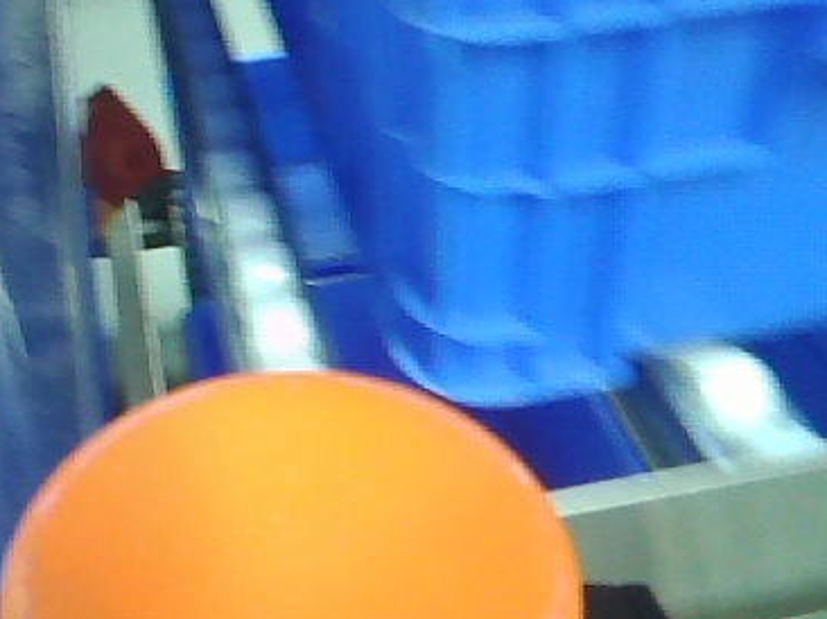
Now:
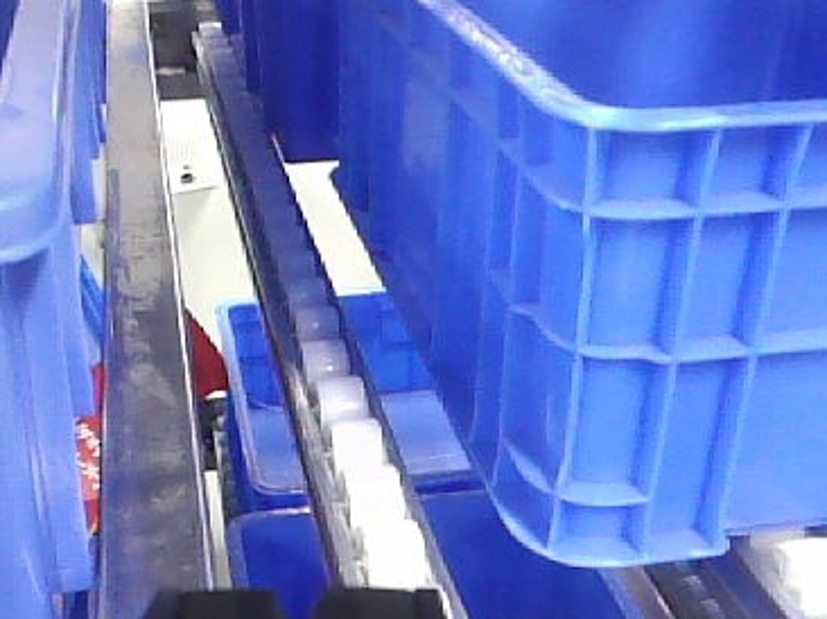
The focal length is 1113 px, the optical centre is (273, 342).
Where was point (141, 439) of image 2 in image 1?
[25, 288]
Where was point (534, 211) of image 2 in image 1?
[406, 28]
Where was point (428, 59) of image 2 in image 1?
out of view
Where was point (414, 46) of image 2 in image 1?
out of view
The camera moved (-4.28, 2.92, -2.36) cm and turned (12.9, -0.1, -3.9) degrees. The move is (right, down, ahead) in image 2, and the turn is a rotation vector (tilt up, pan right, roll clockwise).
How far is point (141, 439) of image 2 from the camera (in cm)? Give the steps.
Same point in image 1: (25, 288)
Lens distortion: small
With the camera's turn undone = (25, 288) rotated by (-12.9, 0.1, 3.9) degrees = (20, 523)
Parallax in x = 20 - 141 = -121 px
Pixels from centre = 20 - 273 = -253 px
Depth = (focal length * move right - pixels from centre * move ahead) / parallax = (1113 * (-4.28) - (-253) * (-2.36)) / (-121) = (-4763.64 - 597.08) / (-121) = -5360.72 / (-121) = 44.3 cm
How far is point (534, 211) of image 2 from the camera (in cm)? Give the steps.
Same point in image 1: (406, 28)
Lens distortion: small
With the camera's turn undone = (406, 28) rotated by (-12.9, 0.1, 3.9) degrees = (415, 296)
Parallax in x = 415 - 534 = -119 px
Pixels from centre = 415 - 273 = 142 px
Depth = (focal length * move right - pixels from centre * move ahead) / parallax = (1113 * (-4.28) - 142 * (-2.36)) / (-119) = (-4763.64 - (-335.12)) / (-119) = -4428.52 / (-119) = 37.2 cm
